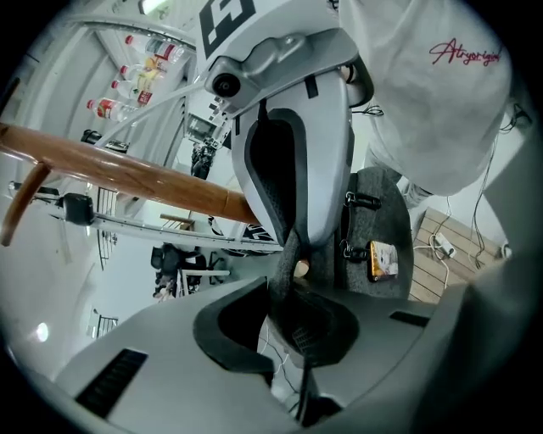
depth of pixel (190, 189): 9.2 centimetres
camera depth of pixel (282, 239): 10.2 centimetres
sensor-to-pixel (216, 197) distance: 10.5 centimetres
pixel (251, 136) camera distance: 10.1 centimetres
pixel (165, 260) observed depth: 142.8 centimetres
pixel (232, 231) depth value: 52.7 centimetres
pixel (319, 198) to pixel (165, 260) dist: 211.5 centimetres
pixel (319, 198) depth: 7.3 centimetres
